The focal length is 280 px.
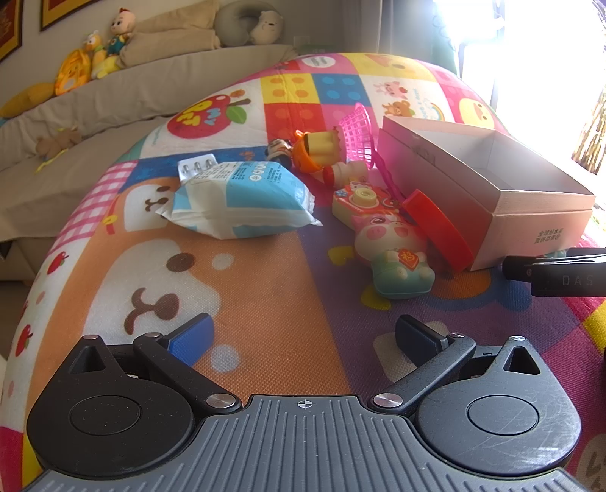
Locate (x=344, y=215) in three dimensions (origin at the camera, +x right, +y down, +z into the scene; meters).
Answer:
(0.033, -0.028, 0.226)

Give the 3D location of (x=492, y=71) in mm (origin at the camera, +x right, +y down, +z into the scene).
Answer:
(1881, -1775, 1929)

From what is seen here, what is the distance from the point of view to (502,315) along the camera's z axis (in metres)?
0.157

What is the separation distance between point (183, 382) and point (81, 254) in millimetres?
221

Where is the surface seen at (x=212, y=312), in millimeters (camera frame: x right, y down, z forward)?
(-55, 38, 164)

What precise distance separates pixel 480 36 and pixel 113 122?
3.319 meters

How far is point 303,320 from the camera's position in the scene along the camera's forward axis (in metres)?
0.161

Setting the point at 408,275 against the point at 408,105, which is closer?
the point at 408,275

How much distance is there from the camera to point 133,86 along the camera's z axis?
3.067ft

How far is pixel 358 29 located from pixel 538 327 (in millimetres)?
1015

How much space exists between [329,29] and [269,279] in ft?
4.681

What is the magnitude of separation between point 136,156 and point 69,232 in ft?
0.591

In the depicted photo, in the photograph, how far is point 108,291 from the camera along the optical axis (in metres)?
0.169

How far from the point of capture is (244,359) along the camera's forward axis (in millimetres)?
140

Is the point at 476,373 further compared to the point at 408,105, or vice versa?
the point at 408,105

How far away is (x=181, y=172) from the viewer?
1.000ft

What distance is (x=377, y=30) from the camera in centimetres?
68.4

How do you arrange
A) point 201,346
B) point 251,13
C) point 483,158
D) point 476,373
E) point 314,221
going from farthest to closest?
point 251,13 → point 483,158 → point 314,221 → point 201,346 → point 476,373

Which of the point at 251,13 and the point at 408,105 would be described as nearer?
the point at 408,105

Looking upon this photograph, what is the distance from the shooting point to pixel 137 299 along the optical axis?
0.167 meters

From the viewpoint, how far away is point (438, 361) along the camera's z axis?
0.251 feet

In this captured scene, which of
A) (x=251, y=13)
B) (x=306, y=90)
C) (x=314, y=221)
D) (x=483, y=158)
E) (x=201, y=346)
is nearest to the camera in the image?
(x=201, y=346)

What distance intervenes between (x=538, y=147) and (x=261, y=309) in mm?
2746
